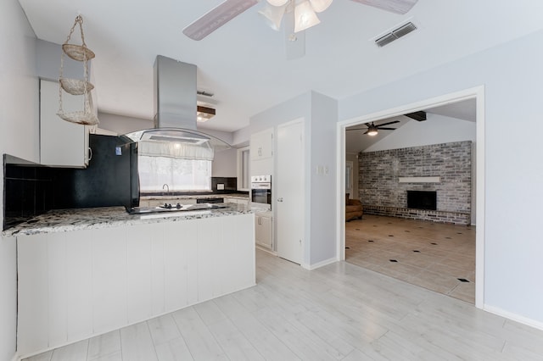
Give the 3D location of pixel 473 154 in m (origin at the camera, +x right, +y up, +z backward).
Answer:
(5.69, 0.73, -6.64)

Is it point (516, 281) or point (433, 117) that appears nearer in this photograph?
point (516, 281)

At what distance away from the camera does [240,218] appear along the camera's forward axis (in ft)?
9.05

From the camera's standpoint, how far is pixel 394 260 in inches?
148

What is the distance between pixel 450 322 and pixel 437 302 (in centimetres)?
38

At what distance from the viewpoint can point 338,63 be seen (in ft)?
8.64

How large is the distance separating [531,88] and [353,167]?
7.62 meters

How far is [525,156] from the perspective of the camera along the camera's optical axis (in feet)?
6.86

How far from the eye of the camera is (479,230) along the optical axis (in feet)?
7.69

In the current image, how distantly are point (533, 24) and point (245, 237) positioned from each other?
10.7ft

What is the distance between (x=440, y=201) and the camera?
23.1 feet

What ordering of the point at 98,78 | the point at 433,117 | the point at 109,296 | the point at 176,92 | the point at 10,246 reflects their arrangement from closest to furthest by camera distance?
the point at 10,246 < the point at 109,296 < the point at 176,92 < the point at 98,78 < the point at 433,117

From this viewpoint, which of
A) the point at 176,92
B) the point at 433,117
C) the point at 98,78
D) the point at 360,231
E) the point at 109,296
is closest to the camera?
the point at 109,296

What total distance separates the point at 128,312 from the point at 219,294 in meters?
0.86

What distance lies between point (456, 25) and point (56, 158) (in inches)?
148

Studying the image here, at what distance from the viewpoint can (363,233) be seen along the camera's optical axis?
18.8 ft

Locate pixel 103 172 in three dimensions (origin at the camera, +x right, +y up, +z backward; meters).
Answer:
(-2.22, 0.11, -3.13)

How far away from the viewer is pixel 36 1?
1715mm

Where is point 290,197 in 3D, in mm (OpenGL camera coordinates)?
(301, -274, -3719)

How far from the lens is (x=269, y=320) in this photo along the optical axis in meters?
2.14

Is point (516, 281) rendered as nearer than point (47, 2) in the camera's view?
No

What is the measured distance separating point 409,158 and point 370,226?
2982 millimetres

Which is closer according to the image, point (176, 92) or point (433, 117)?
point (176, 92)
